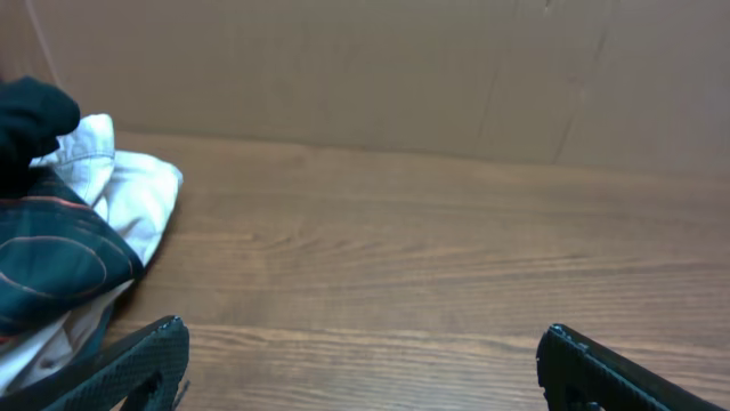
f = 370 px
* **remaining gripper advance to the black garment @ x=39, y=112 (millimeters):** 164
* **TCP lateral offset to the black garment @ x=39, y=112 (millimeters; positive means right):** -207
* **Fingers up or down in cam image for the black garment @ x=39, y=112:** up
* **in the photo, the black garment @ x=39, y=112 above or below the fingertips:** above
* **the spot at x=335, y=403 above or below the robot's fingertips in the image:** below
